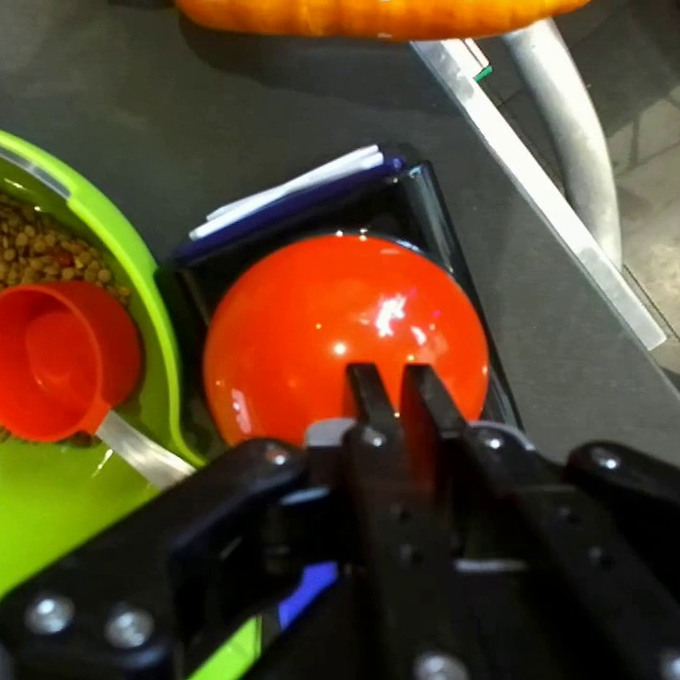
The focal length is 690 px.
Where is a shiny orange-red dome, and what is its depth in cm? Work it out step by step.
Pixel: (347, 300)
Opposite edges: (204, 355), (477, 315)
Size in the image = √((477 − 204)² + (355 − 315)²) = 276 px
Physical size ≈ 7.7 cm
Depth = focal length × physical size / size in the image = 690 × 7.7 / 276 = 19.2 cm
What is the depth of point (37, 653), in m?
0.08
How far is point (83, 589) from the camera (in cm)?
8.8
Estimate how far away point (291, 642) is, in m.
0.08
